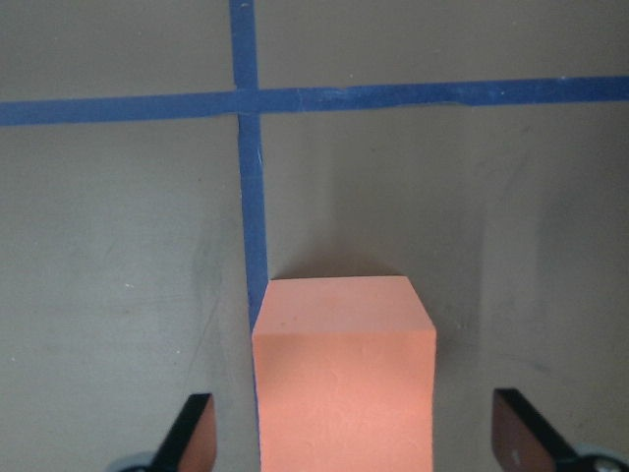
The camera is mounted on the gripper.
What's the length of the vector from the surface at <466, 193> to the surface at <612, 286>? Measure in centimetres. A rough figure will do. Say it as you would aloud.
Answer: Eight centimetres.
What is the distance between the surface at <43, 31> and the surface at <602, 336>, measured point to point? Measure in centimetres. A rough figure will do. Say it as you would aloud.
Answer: Twenty-eight centimetres.
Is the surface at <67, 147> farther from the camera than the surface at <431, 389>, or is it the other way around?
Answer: The surface at <67, 147>.
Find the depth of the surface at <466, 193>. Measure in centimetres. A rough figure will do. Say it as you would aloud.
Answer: Twenty centimetres.
